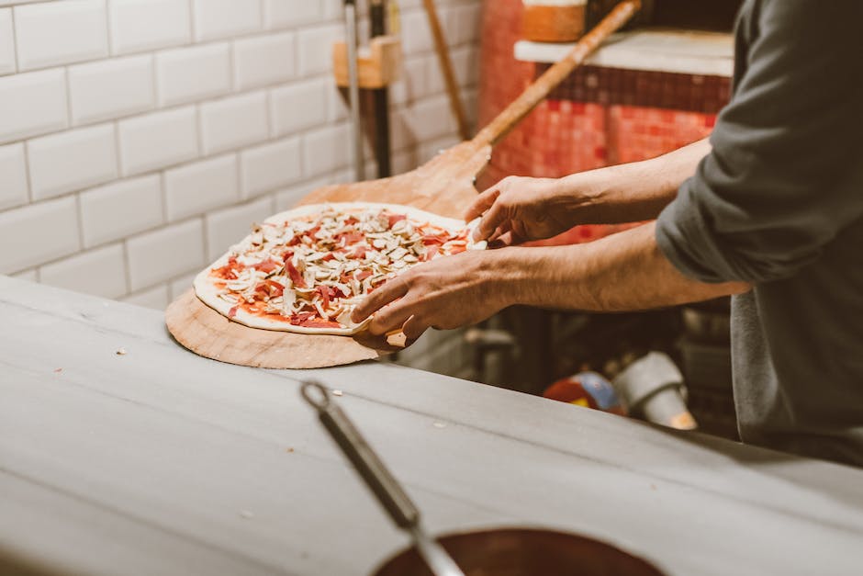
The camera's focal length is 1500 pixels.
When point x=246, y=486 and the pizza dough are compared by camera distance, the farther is the pizza dough.
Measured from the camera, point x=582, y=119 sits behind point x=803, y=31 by 1.0 m.
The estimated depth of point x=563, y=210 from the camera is 1.6 m.
